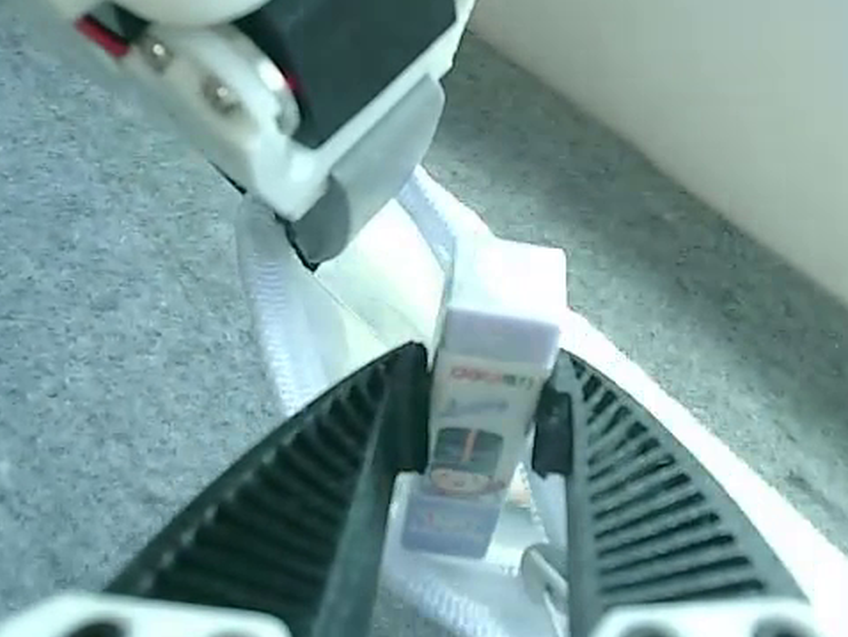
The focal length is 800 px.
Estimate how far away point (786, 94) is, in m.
0.452
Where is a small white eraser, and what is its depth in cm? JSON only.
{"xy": [506, 286], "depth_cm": 11.8}
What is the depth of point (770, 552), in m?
0.086
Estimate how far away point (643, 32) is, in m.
0.509
